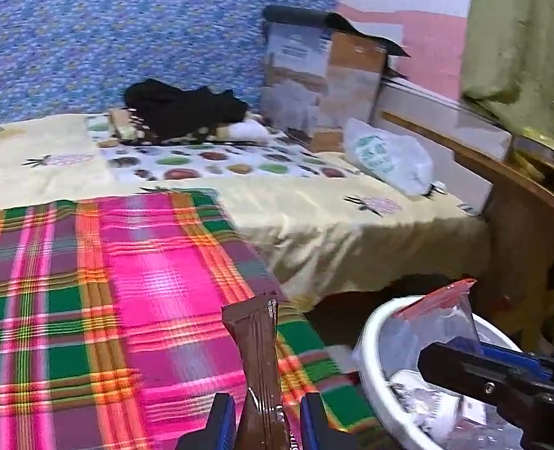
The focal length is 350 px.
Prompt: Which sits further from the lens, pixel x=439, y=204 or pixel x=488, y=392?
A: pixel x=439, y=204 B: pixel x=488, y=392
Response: A

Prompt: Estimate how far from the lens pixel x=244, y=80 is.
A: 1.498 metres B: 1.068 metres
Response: A

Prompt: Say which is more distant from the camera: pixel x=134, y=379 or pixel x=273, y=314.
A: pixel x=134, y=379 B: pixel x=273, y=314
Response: A

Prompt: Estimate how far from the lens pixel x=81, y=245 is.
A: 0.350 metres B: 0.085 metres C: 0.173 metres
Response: A

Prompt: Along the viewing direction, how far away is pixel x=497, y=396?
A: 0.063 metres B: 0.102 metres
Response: B

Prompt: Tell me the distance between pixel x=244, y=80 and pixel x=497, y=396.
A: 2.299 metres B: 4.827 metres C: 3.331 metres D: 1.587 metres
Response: D

